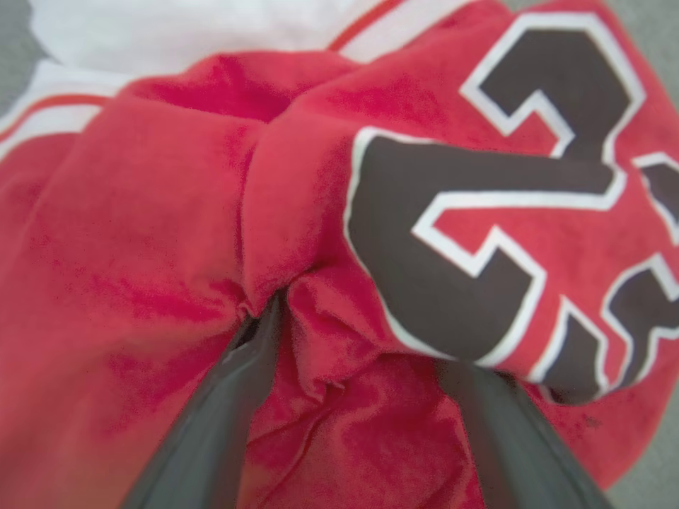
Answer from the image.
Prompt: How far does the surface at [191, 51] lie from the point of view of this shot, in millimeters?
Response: 125 millimeters

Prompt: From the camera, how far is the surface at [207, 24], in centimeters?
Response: 12.8 centimeters

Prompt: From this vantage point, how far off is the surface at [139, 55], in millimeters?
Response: 125 millimeters

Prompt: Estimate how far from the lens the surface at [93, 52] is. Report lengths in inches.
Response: 4.9 inches

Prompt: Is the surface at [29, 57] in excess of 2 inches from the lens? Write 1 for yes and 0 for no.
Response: 1

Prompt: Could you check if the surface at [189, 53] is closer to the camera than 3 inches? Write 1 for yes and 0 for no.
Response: 0

